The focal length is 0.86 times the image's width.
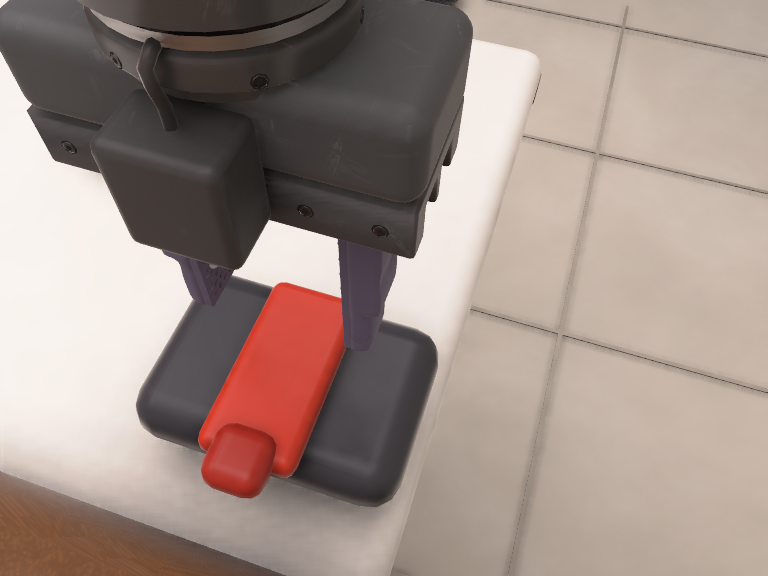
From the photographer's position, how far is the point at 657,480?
3.570ft

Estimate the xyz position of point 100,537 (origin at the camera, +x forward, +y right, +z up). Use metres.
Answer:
(0.273, -0.117, -0.103)

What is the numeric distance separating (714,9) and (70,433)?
2.026m

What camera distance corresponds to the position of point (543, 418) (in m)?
1.140

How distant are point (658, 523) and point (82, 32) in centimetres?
111.5

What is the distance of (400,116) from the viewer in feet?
0.461

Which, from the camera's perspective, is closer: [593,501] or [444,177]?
[444,177]

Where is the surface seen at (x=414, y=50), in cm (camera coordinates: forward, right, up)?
(15.1, 0.7, 5.4)

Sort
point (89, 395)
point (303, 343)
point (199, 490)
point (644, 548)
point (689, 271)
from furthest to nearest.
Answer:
1. point (689, 271)
2. point (644, 548)
3. point (89, 395)
4. point (199, 490)
5. point (303, 343)

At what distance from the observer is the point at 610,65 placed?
168.9 centimetres

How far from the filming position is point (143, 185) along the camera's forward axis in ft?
0.490

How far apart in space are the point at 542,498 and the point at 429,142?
1.024m

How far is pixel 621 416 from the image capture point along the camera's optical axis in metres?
1.150

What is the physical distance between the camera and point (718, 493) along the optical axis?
1.078m

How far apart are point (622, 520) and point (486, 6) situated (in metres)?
1.382

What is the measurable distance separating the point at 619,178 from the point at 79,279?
130.4 centimetres

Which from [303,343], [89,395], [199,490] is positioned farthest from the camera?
[89,395]

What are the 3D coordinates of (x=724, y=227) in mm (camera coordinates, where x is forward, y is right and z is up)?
(1395, 717, 127)

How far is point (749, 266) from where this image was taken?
1.338 meters

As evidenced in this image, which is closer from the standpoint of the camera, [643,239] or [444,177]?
[444,177]

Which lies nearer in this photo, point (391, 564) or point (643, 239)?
point (391, 564)

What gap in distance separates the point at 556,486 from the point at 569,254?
1.586ft

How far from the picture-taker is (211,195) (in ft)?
0.473
